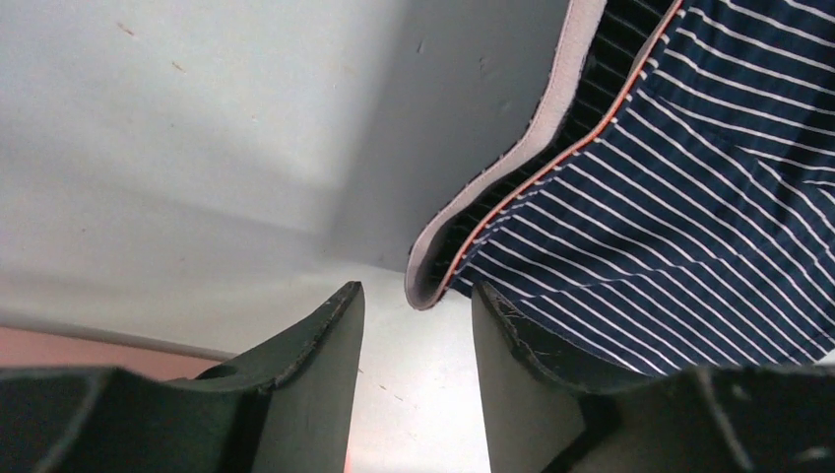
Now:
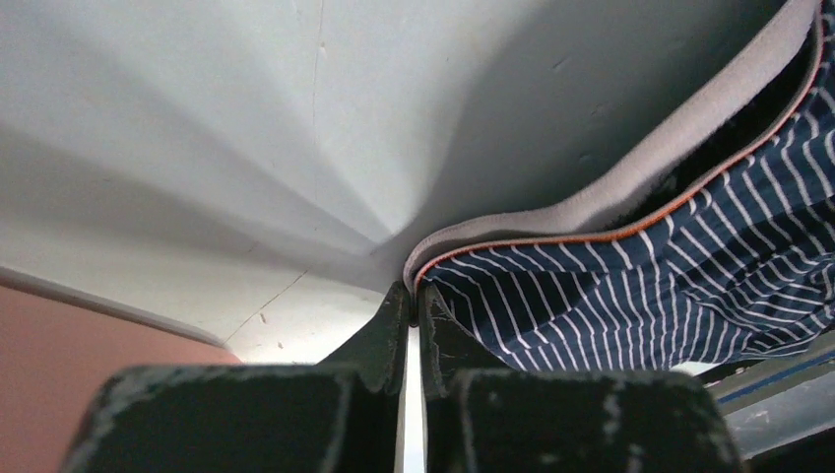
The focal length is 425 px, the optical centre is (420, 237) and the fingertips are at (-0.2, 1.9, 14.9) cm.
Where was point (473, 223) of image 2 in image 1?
[462, 196]
